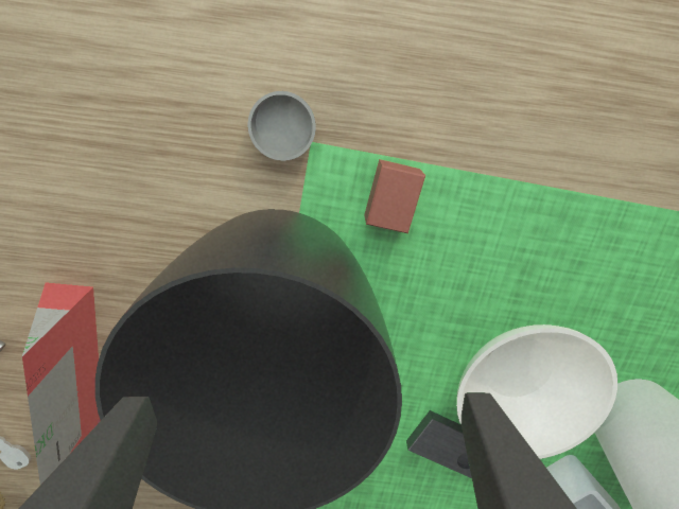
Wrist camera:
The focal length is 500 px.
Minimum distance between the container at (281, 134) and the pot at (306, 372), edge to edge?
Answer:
About 1.1 inches
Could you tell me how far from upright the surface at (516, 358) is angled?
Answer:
About 90 deg
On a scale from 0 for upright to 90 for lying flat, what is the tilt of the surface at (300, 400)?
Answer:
About 7 deg
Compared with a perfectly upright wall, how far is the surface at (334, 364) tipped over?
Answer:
About 9 deg
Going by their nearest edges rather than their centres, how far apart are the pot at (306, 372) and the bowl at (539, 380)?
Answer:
About 2.5 inches
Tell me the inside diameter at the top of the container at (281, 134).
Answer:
About 1.3 inches
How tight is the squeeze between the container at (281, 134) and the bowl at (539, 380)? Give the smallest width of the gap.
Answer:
About 6.2 inches
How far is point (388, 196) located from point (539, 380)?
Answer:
About 6.9 inches
